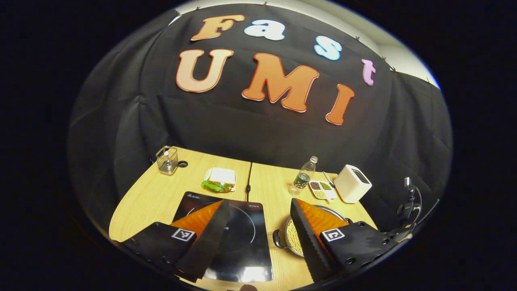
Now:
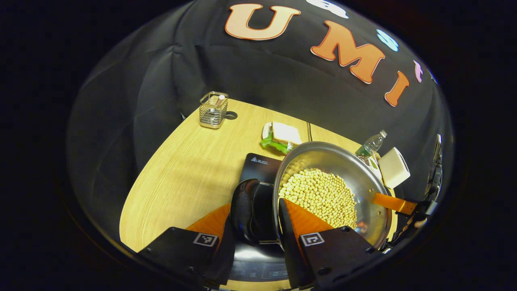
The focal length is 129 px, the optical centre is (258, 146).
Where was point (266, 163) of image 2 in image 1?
[198, 197]
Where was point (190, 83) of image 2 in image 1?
[155, 133]
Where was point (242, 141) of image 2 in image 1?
[188, 184]
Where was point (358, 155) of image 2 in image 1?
[295, 184]
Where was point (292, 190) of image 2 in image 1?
hidden
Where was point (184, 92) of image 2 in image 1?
[152, 141]
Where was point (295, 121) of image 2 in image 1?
[239, 163]
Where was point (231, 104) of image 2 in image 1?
[184, 155]
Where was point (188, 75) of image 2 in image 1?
[153, 127]
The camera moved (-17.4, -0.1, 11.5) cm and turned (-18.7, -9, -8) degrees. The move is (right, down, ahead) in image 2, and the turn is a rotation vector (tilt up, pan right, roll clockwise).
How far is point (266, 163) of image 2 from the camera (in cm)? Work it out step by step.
Same point in image 1: (198, 197)
Lens distortion: too large to triangulate
Depth ≈ 29.7 cm
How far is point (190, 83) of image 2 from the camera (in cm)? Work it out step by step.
Same point in image 1: (155, 133)
Lens distortion: too large to triangulate
Depth ≈ 59.6 cm
